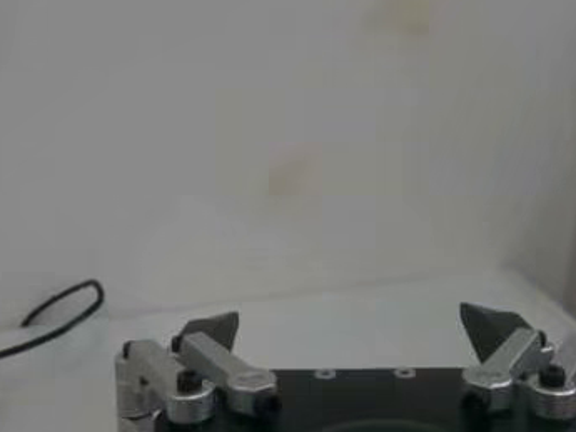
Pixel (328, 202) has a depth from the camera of 66.7cm.
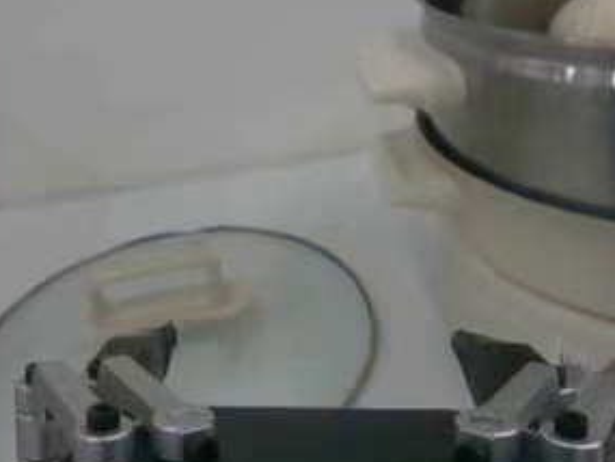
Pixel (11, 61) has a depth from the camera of 65.1cm.
